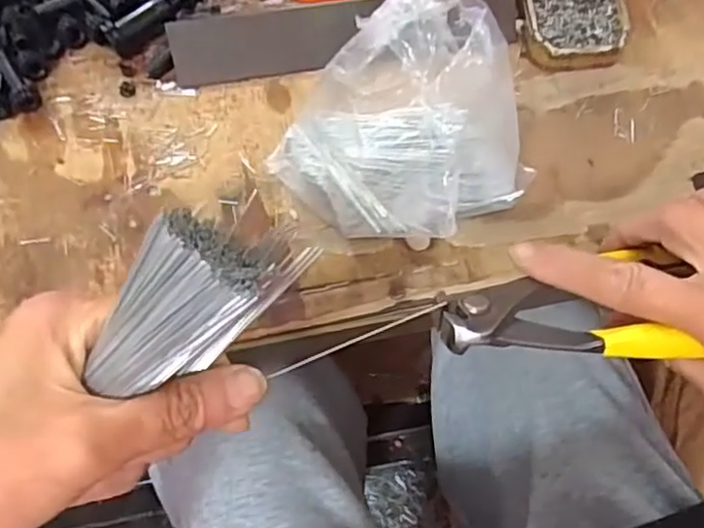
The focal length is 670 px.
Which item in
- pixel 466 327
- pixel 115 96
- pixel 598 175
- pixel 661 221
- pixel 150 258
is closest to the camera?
pixel 150 258

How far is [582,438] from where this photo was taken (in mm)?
406

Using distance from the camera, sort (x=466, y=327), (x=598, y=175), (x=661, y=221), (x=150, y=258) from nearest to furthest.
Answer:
(x=150, y=258)
(x=466, y=327)
(x=661, y=221)
(x=598, y=175)

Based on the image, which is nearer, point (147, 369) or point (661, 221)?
point (147, 369)

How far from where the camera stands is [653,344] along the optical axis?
24.2 centimetres

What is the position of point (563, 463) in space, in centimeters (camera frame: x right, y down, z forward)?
(13.3, 12.5, 40.7)

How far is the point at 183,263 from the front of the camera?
21.5 centimetres

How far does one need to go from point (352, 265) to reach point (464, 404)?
15.2 centimetres

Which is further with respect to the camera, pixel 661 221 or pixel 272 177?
pixel 272 177

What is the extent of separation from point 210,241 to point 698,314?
0.559 ft

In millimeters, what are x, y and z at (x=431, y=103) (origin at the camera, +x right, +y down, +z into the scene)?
(41, -82, 342)

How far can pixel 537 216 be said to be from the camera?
389 millimetres

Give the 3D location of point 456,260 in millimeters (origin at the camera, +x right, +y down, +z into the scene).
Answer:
(61, -2, 380)

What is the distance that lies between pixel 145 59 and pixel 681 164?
34.3 cm

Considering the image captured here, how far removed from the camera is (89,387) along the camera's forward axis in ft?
0.717

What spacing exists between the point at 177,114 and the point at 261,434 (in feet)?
0.687

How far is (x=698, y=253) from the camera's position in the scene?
25.3 cm

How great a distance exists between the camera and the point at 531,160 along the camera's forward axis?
1.326ft

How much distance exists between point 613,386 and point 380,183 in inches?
8.20

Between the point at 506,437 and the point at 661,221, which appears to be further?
the point at 506,437

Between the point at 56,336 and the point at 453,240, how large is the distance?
231 millimetres

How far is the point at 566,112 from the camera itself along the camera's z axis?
0.410 meters

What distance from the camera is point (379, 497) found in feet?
3.352
